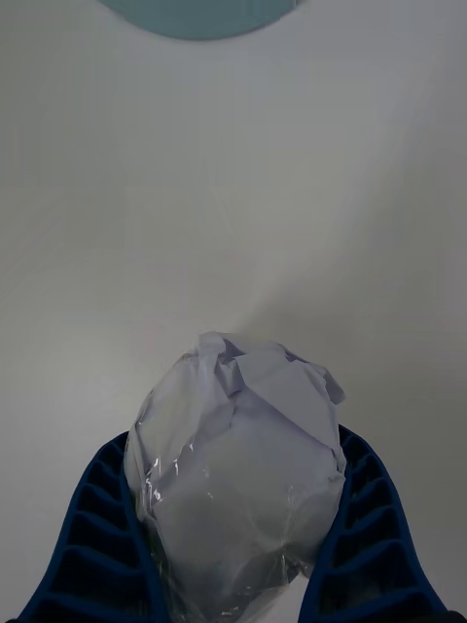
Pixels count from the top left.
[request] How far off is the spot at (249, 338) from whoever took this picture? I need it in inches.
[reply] ~7.3 inches
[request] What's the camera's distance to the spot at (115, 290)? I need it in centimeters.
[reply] ~18.7 centimeters
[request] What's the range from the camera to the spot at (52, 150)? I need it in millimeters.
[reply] ~190 millimeters
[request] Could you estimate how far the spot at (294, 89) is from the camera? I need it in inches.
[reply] ~7.4 inches
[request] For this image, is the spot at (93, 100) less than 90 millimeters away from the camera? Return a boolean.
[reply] false
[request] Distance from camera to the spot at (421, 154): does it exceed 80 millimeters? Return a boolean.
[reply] true
